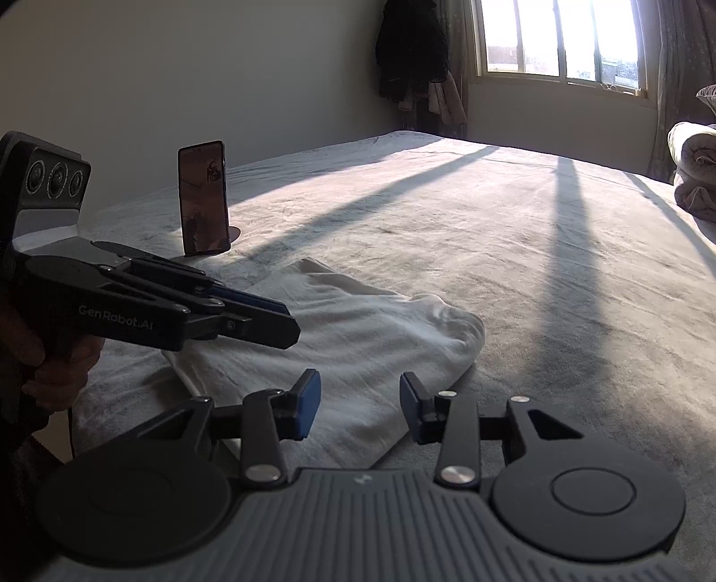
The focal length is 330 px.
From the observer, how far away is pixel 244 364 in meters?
0.211

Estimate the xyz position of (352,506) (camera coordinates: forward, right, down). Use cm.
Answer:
(4.9, -0.1, 3.5)

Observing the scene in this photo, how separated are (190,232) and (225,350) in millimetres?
299

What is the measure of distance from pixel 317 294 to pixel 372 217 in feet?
0.874

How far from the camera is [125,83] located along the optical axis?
1.022 m

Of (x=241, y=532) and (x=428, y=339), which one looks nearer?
(x=241, y=532)

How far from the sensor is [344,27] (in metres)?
1.827

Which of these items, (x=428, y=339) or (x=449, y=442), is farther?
(x=428, y=339)

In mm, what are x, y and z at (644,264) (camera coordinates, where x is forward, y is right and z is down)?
(331, 387, -46)

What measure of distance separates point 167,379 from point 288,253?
22.6 cm

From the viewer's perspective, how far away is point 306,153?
1257 mm

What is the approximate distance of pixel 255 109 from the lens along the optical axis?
64.13 inches

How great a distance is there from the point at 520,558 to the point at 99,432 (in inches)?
10.13

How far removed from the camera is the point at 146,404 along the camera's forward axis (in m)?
0.196

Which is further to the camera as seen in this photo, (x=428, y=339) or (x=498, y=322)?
(x=498, y=322)

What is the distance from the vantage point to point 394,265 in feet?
1.174

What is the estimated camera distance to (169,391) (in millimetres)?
209
